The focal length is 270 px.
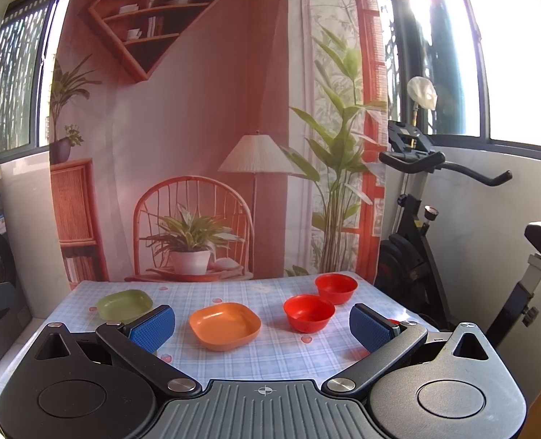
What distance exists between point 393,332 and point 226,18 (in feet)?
3.26

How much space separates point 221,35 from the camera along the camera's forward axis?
0.74 meters

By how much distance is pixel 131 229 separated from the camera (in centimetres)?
85.1

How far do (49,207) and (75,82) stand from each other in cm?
77.4

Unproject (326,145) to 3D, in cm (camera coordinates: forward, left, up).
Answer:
(90.3, -19.3, 25.7)

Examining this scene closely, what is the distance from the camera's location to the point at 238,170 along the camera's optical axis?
870 millimetres

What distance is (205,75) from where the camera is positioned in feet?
2.54

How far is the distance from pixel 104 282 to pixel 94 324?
0.27m

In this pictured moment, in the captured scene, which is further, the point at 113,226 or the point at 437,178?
the point at 437,178

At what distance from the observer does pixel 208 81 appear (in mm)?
781

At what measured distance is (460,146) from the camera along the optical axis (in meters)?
1.04

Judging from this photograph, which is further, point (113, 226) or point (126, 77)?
point (113, 226)

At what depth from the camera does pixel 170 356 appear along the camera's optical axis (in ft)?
1.57

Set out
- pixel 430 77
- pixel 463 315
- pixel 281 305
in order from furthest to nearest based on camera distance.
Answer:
pixel 430 77, pixel 463 315, pixel 281 305

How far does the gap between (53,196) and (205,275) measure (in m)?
0.66

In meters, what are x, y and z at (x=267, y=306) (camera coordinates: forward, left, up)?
(0.693, 0.008, -0.228)

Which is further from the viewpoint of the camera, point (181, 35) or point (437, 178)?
point (437, 178)

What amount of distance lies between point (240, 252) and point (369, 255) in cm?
50.6

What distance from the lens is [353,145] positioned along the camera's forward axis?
91.9 cm

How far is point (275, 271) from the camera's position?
0.99m

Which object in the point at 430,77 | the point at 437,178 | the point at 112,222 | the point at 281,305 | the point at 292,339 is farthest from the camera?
the point at 430,77

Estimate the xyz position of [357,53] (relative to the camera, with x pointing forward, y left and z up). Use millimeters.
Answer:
(838, -326, 628)

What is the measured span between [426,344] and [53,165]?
109.2 cm
